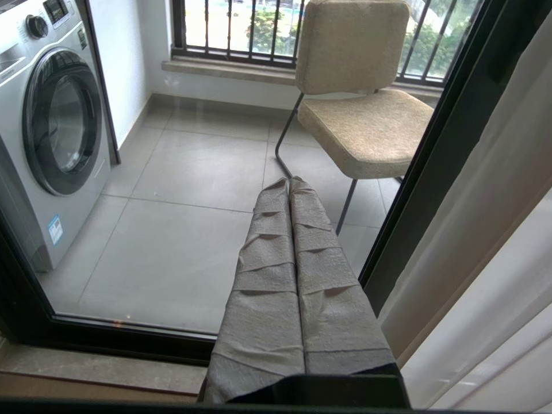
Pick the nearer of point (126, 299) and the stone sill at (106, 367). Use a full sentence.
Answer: Checking point (126, 299) against the stone sill at (106, 367), the one with less depth is the stone sill at (106, 367).
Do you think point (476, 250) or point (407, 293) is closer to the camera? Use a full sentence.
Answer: Comparing how far point (476, 250) and point (407, 293) are from the camera, the nearer is point (476, 250).
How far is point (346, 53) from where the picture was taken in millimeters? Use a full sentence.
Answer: From the lens, point (346, 53) is about 1608 millimeters away.
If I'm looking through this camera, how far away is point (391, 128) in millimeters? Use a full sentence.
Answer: The camera sees point (391, 128) at a depth of 1536 millimeters.
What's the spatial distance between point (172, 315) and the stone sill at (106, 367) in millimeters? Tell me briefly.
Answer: Straight-line distance, point (172, 315) to the stone sill at (106, 367): 257 millimeters.
